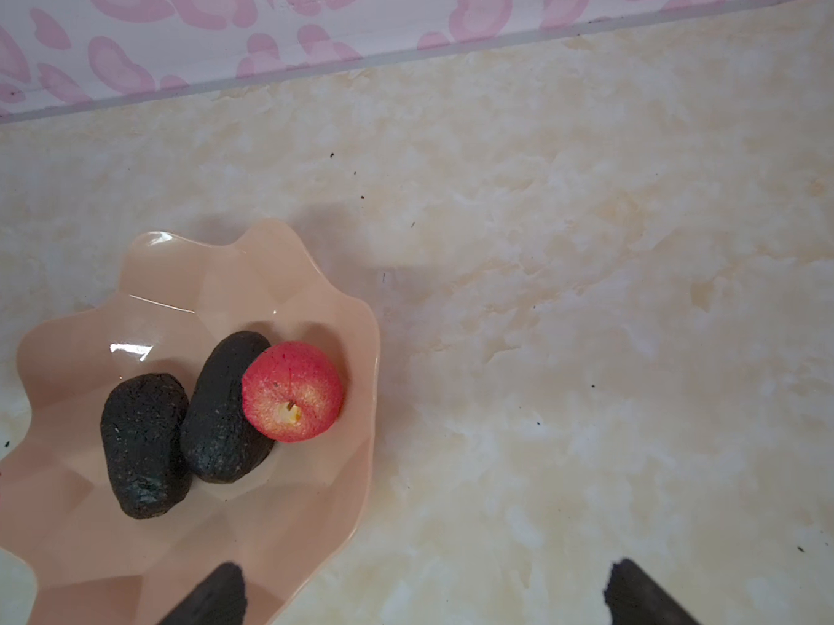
Which is farther from the tips of the gripper's fingers, the bowl located at <115, 567> or the red apple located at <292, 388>?
The bowl

To line up with the avocado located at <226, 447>, should the gripper sidestep left or right?
Left

To get to the bowl located at <115, 567>, does the avocado need to travel up or down in the frame?
Down

Would the fingertips overshoot the level of the avocado were the gripper moved 10 inches forward along its axis?
Yes

